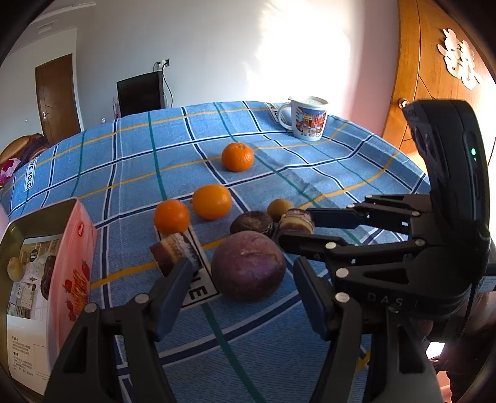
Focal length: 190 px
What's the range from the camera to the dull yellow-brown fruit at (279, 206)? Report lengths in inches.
Its depth is about 7.2 inches.
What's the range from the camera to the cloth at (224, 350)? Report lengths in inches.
Its depth is about 3.9 inches.
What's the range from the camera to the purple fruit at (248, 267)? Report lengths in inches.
Its depth is about 4.0 inches.
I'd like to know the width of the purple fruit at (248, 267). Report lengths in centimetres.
That'd be about 4.4 centimetres.
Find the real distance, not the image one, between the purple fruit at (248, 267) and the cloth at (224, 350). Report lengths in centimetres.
I get 6.1 centimetres.
